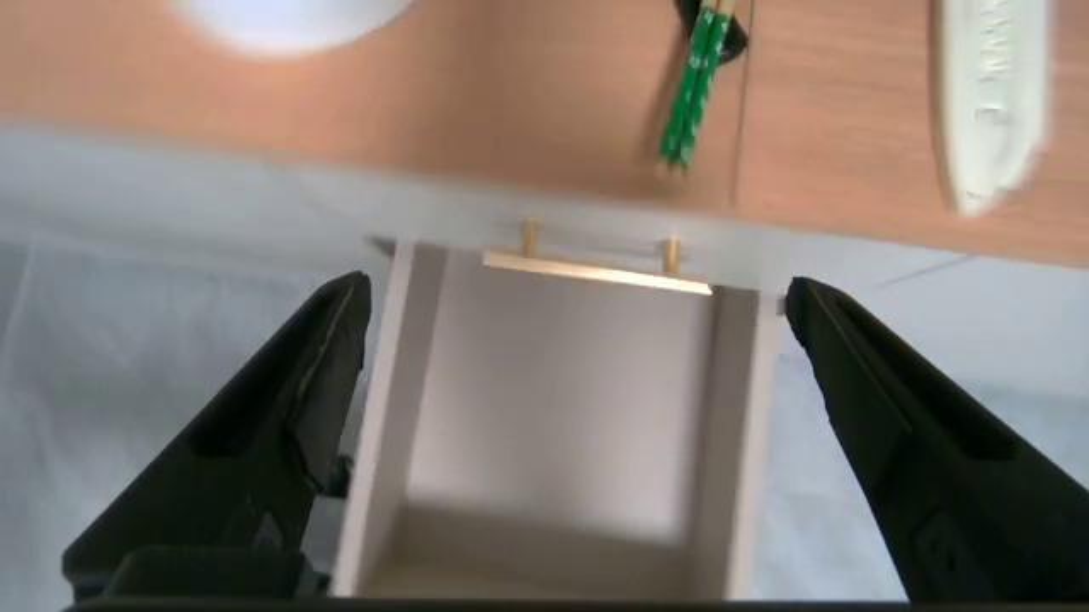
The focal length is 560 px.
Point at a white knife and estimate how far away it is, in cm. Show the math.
Location: (991, 85)
Edges: (933, 108), (1047, 108)
Size in the image = 1047 − 933 = 114 px
Actual size ≈ 4.8 cm
Distance from the camera = focal length × actual size ÷ size in the image = 560 × 4.8 ÷ 114 = 23.6 cm
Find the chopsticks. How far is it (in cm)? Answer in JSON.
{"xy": [696, 94], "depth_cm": 23.5}
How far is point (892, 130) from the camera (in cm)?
23.6
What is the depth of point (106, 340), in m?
1.02
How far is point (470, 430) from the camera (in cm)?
62.7
